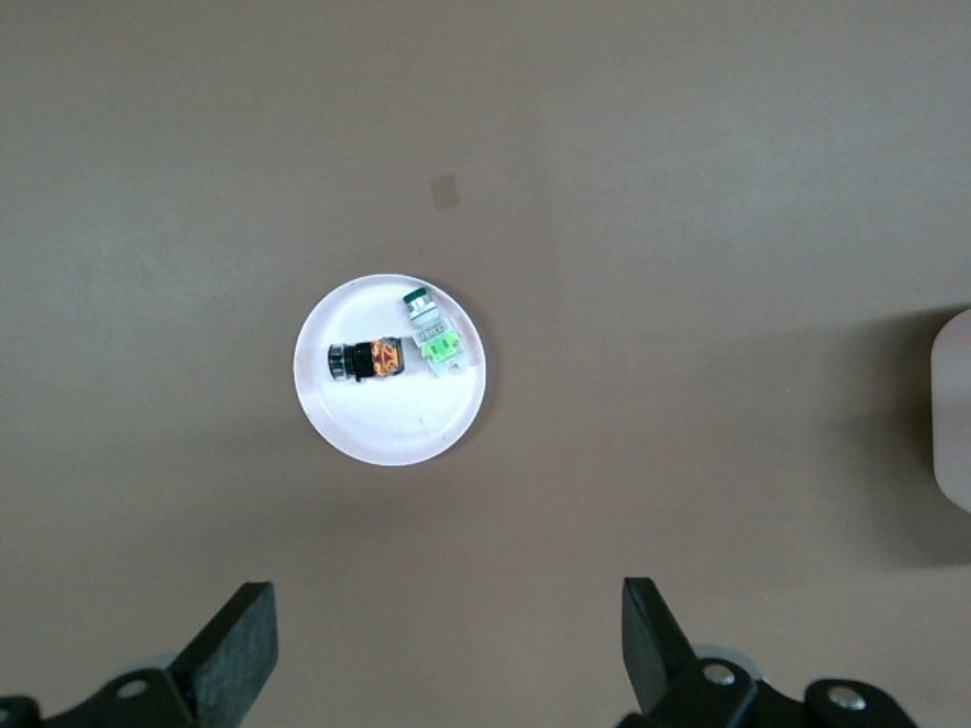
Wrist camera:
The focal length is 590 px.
how far to the plate at (x=405, y=417) from the fingertips
(Unit: inches) Return JSON.
Answer:
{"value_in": 16.7}
